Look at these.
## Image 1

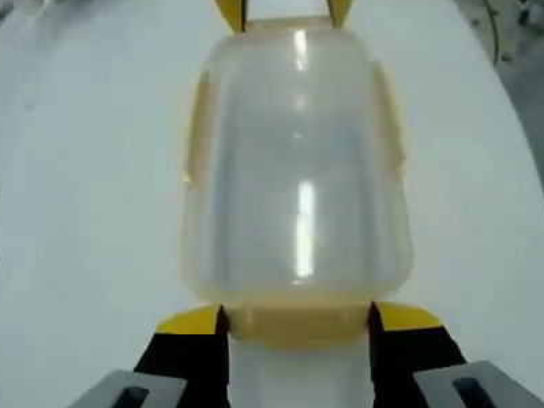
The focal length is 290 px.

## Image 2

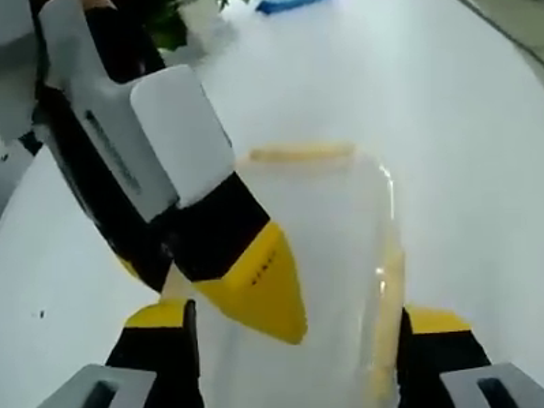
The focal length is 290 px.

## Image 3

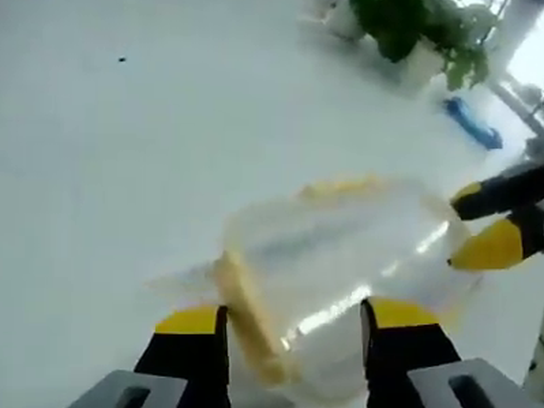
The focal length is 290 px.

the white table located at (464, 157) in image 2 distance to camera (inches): 7.6
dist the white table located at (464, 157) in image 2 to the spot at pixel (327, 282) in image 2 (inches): 5.7
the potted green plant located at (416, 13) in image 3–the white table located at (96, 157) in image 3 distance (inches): 22.8
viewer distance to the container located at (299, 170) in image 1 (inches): 7.0
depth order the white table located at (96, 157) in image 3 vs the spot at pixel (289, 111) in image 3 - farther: spot at pixel (289, 111) in image 3
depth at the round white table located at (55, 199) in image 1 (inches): 9.1
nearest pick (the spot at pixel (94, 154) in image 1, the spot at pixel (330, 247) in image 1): spot at pixel (330, 247) in image 1
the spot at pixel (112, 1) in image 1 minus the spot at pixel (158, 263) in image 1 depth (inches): 5.5
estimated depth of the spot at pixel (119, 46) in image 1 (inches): 11.5
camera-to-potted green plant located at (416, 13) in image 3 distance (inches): 16.5
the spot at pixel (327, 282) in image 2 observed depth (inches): 7.4
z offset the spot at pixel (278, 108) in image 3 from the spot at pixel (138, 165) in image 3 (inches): 4.5
